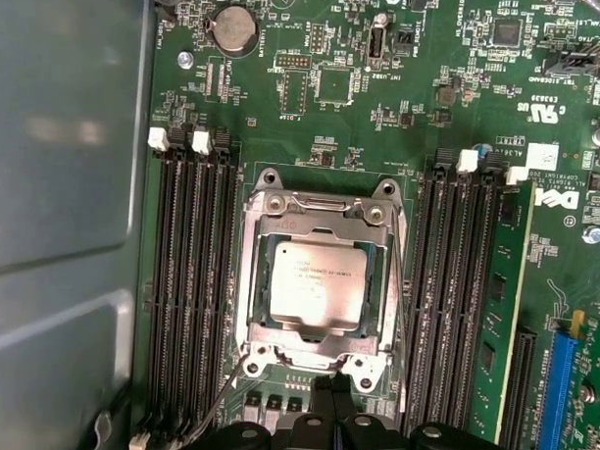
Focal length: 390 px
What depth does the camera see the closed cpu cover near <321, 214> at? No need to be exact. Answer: Roughly 7 inches.
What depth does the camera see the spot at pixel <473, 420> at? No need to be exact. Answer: Roughly 7 inches.
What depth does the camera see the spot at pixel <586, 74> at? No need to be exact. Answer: Roughly 7 inches.
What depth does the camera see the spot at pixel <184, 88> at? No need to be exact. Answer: Roughly 7 inches.
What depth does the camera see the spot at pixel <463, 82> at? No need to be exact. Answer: Roughly 7 inches.
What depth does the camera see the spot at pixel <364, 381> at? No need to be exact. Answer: Roughly 7 inches.
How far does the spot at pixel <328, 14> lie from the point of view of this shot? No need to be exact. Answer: Around 7 inches.
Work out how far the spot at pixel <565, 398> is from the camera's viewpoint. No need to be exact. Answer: It's 7 inches away.
